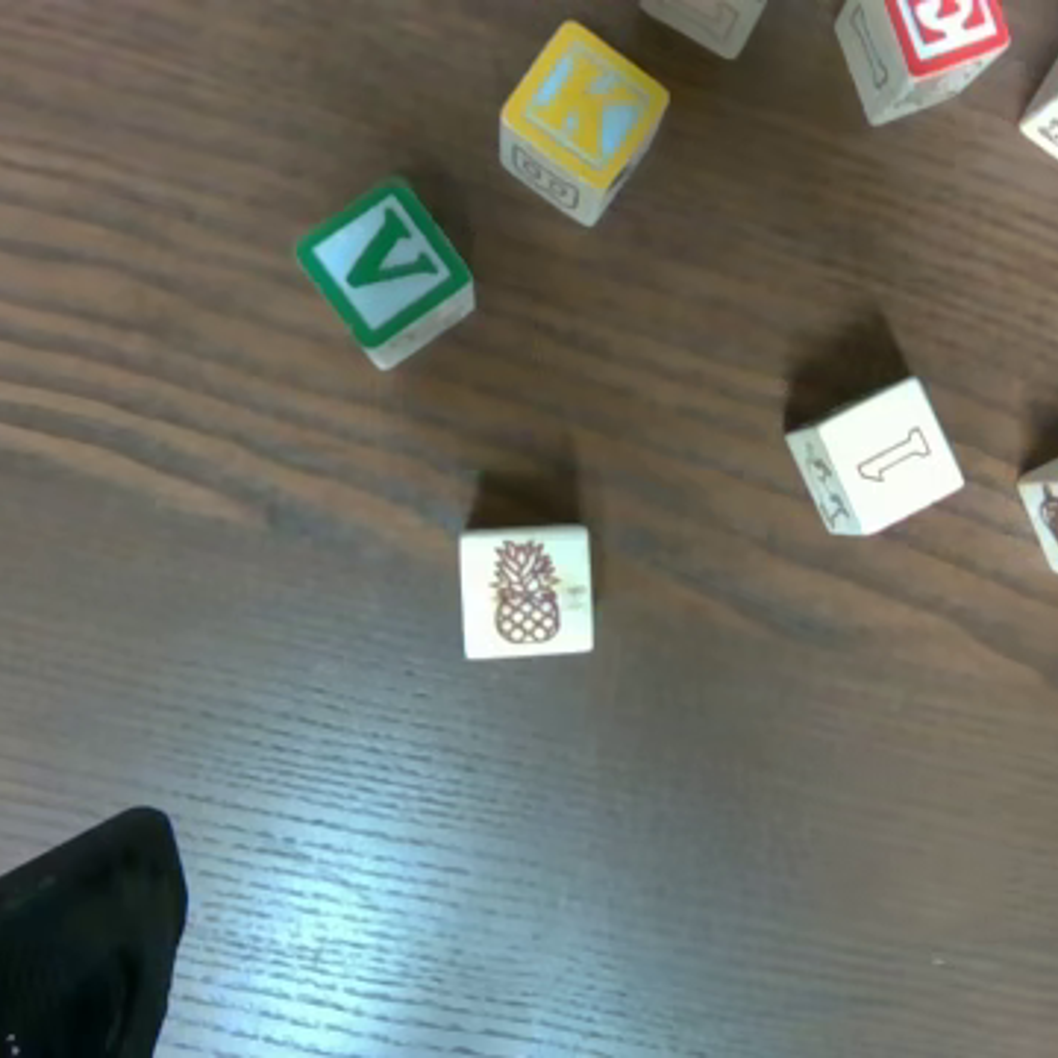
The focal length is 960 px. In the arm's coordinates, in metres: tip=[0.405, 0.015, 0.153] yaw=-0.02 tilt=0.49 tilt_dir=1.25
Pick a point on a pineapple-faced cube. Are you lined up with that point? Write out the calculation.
Pineapple-faced cube: at (530, 592)
Going straight down, the gripper lands at: (529, 664)
Gap right in the picture: about -0.001 m
Gap up in the picture: about 0.021 m
Picture right, in the arm's axes = (cos(yaw), sin(yaw)) = (cos(-0.02), sin(-0.02)) = (1.000, -0.020)
Picture up, in the arm's axes = (-sin(yaw), cos(yaw)) = (0.020, 1.000)
Move = gap right * picture right + gap up * picture up = -0.001 * (1.000, -0.020) + 0.021 * (0.020, 1.000) = (-0.001, 0.021) m
New position = tip + move = (0.405, 0.015) + (-0.001, 0.021) = (0.404, 0.036) m
Length of the move = sqrt((-0.001)^2 + 0.021^2) = 0.021 m
Lined up (within 0.02 m)? 0.021 >= 0.02, so no
